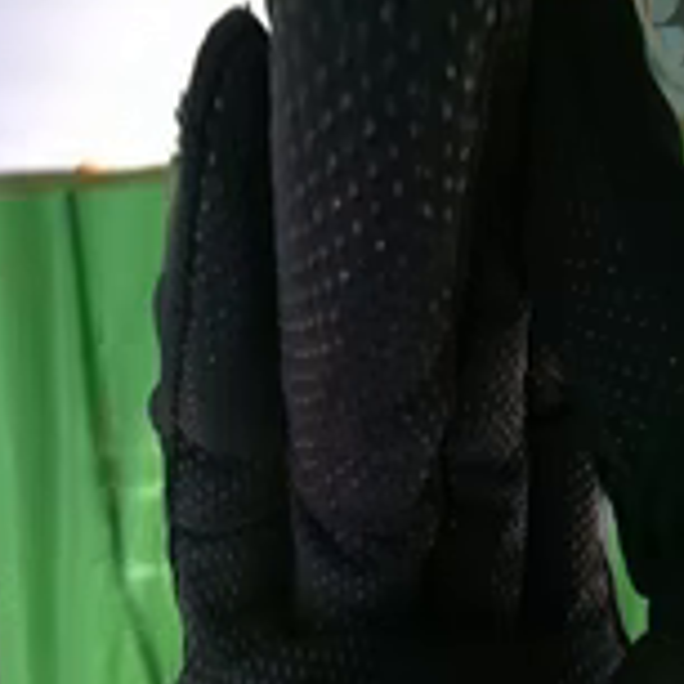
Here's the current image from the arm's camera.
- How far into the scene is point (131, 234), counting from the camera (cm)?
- approx. 121.4 cm
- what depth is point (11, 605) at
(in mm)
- approx. 1227 mm
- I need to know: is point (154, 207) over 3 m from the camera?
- no
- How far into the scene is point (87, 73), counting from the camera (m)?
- approx. 0.209 m
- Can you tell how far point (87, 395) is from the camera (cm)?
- approx. 121.0 cm
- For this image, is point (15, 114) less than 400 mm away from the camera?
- yes
